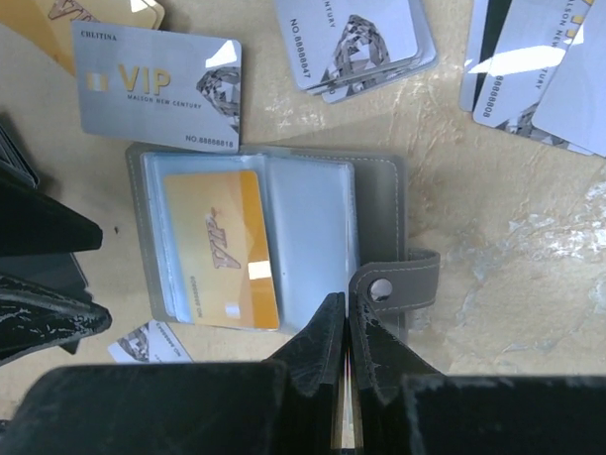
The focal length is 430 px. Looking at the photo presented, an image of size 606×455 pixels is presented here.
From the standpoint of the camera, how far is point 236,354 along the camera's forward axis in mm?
264

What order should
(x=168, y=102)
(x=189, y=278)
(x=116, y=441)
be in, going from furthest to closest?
(x=189, y=278) > (x=168, y=102) > (x=116, y=441)

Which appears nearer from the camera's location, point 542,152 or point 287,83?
point 542,152

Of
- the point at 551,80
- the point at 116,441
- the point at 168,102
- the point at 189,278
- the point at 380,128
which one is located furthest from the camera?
the point at 189,278

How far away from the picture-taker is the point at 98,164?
0.258 metres

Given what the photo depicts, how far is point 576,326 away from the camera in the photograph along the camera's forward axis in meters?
0.191

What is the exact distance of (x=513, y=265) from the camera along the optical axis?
19.4 cm

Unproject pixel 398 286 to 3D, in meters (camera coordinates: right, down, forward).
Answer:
(0.036, 0.023, 0.160)

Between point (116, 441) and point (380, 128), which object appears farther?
point (380, 128)

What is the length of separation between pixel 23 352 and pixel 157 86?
0.131 m

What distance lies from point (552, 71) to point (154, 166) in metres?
0.193

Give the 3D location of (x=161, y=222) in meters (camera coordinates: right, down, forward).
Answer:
(-0.075, -0.003, 0.242)

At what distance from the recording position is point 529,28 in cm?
16.6

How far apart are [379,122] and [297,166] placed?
4.3 cm

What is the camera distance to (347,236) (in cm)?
18.6

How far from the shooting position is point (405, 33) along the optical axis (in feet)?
0.561

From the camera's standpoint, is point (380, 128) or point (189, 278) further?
point (189, 278)

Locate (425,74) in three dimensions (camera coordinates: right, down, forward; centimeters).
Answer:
(5.4, -6.8, 18.5)

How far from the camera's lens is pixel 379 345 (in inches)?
3.65

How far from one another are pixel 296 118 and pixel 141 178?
94 millimetres

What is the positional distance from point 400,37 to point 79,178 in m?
0.199

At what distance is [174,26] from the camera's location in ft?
0.723

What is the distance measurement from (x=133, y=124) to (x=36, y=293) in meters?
0.096
